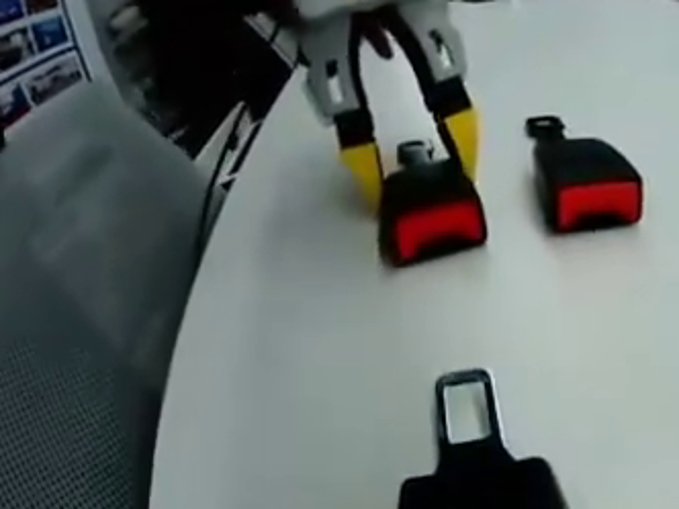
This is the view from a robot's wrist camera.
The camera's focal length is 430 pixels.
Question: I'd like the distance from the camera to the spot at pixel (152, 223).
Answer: 0.330 meters.

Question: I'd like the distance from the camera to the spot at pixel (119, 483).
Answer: 0.186 meters.

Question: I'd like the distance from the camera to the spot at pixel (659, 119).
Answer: 0.271 meters.

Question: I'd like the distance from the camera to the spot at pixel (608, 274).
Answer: 0.168 meters.

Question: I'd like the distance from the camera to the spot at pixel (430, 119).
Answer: 0.379 meters.

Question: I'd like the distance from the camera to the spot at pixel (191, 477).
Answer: 0.171 meters.

